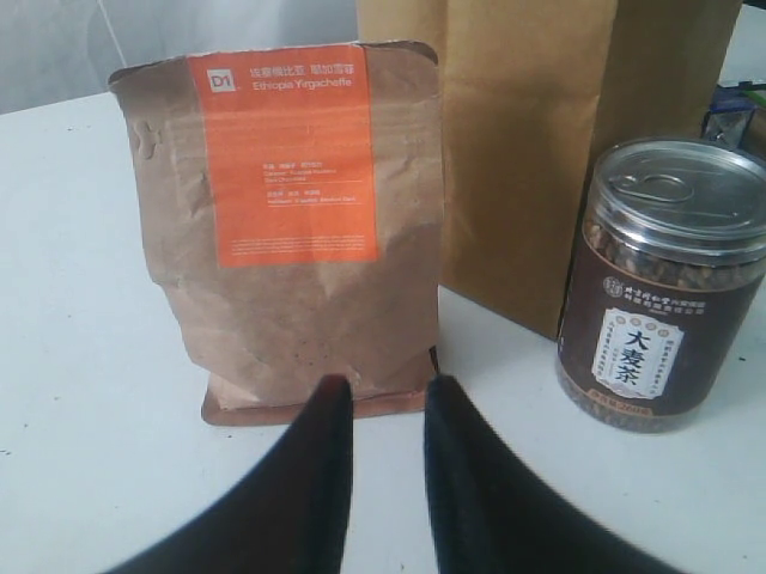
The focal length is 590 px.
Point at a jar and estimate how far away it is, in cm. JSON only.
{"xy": [668, 268], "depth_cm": 22.6}
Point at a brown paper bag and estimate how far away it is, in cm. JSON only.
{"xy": [554, 80], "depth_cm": 25.1}
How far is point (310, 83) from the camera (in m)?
0.225
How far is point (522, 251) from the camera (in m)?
0.314
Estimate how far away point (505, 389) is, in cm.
31.2
